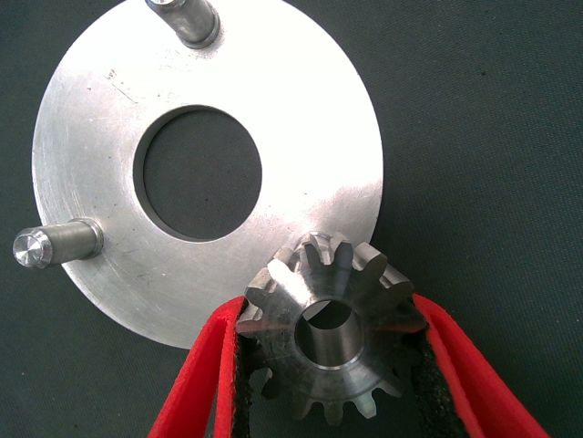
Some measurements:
The scene depth at the surface at (x=371, y=284) is 75 millimetres.
Seen from the camera, the surface at (x=97, y=380) lies at a depth of 150 millimetres.
Between the surface at (x=25, y=193) and the surface at (x=217, y=366), the one that lies farther from the camera is the surface at (x=25, y=193).
The surface at (x=371, y=284) lies at a distance from the surface at (x=217, y=366) of about 40 millimetres.
The segment joining the surface at (x=97, y=360) and the surface at (x=505, y=278) has a length of 166 millimetres.
